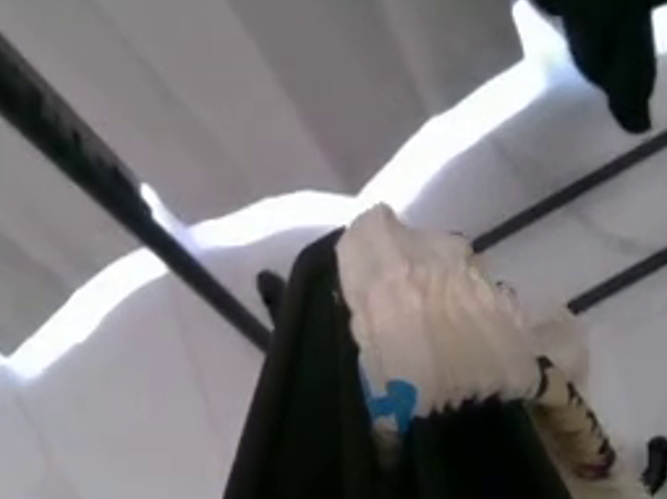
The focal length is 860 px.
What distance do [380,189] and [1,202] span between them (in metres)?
0.503

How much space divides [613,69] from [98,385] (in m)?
0.807

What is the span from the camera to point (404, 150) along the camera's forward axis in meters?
1.182

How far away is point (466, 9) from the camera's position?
3.642 ft

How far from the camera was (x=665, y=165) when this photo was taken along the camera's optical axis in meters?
1.073

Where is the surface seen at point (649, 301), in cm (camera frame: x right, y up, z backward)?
(36.7, -6.2, -100.5)

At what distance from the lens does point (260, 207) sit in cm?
121.5

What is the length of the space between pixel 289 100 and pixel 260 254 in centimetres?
25.1

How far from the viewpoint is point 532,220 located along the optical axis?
3.585 feet

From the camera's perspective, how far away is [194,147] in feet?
3.647

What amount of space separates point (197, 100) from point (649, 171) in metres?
0.565

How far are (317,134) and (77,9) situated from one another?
0.339m

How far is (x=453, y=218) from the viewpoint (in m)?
1.141

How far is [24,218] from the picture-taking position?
1090mm

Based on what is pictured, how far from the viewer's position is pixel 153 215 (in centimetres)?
73.3

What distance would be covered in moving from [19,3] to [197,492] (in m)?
0.617

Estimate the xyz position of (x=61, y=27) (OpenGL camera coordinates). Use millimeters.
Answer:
(-297, 242, -922)

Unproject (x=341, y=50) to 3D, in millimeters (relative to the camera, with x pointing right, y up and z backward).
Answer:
(8, 240, -1044)
